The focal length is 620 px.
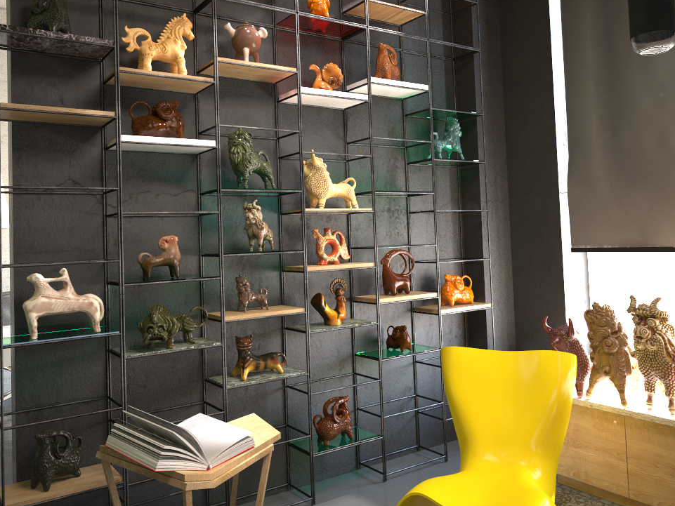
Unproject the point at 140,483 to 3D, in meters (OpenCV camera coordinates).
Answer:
(-0.99, 1.16, 3.23)

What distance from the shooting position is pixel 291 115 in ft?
12.2

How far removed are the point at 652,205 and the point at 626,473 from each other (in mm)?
1503

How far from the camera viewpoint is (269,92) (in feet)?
11.9

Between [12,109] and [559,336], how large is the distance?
2939mm

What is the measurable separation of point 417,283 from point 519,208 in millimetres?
951

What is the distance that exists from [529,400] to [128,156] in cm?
231

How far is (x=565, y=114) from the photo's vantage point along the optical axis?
424 centimetres

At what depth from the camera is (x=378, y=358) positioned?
12.5 ft

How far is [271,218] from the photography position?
365cm

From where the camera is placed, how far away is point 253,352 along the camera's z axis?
141 inches

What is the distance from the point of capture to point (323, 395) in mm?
3852

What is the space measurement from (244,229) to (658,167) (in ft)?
7.92

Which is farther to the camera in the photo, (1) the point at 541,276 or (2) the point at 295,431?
(1) the point at 541,276

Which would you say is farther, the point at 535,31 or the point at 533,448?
the point at 535,31

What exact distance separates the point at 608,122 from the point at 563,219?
709 millimetres

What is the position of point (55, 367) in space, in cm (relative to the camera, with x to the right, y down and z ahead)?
(-134, 54, 301)

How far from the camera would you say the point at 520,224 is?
4.47 metres

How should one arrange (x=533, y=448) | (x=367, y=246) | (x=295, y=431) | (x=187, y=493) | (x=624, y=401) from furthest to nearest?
(x=367, y=246)
(x=295, y=431)
(x=624, y=401)
(x=533, y=448)
(x=187, y=493)

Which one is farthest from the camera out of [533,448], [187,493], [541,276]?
[541,276]

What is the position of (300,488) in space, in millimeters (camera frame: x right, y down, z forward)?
(-213, 1373, 3736)

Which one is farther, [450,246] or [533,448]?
[450,246]

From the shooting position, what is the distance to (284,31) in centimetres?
370
